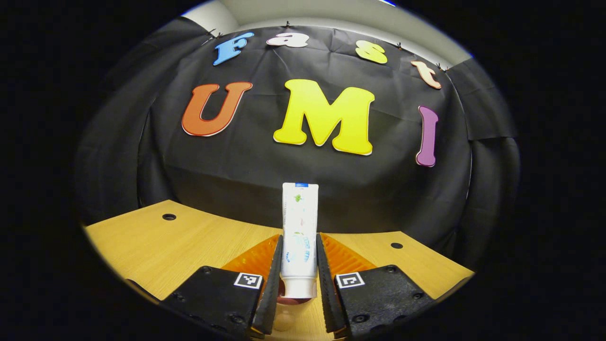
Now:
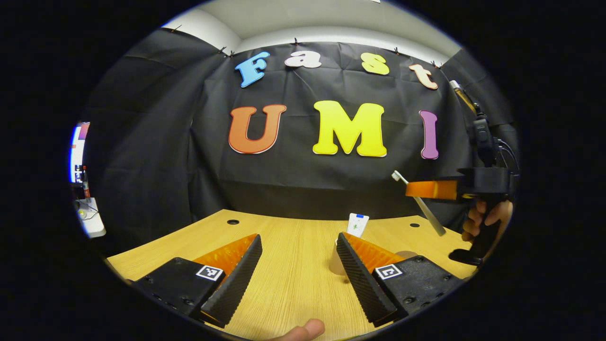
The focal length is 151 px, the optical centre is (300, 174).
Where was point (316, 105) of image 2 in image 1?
[288, 83]
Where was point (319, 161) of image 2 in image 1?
[279, 152]
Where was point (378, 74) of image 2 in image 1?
[374, 62]
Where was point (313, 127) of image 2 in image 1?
[279, 108]
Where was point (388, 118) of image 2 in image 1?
[379, 108]
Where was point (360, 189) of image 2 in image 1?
[330, 195]
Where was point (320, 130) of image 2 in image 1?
[286, 113]
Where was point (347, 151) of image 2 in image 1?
[319, 143]
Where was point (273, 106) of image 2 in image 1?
[238, 83]
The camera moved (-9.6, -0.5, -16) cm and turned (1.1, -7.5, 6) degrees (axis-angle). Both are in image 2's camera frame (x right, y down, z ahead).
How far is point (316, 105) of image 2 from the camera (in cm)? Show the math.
In image 1: (288, 83)
Lens distortion: too large to triangulate
Estimated depth ≈ 65.0 cm
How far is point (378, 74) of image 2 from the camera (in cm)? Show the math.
In image 1: (374, 62)
Lens distortion: too large to triangulate
Estimated depth ≈ 61.6 cm
